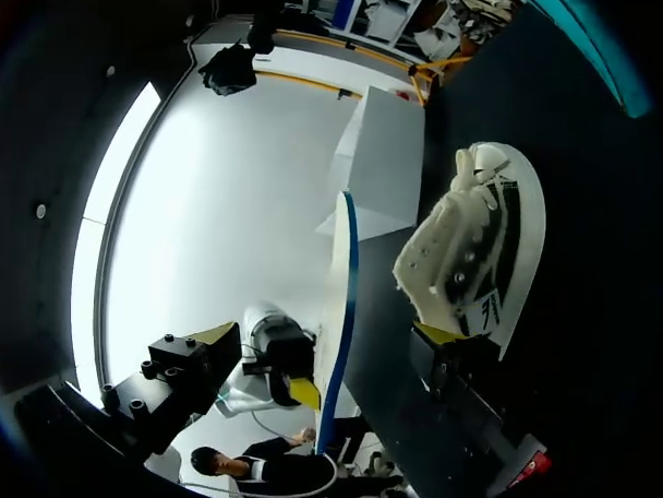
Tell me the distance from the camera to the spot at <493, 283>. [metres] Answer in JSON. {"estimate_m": 0.15}
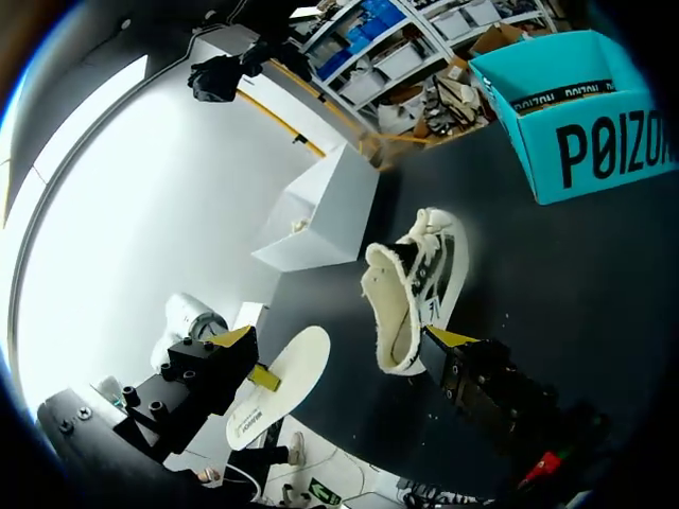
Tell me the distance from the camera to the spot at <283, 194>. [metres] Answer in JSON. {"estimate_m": 0.82}
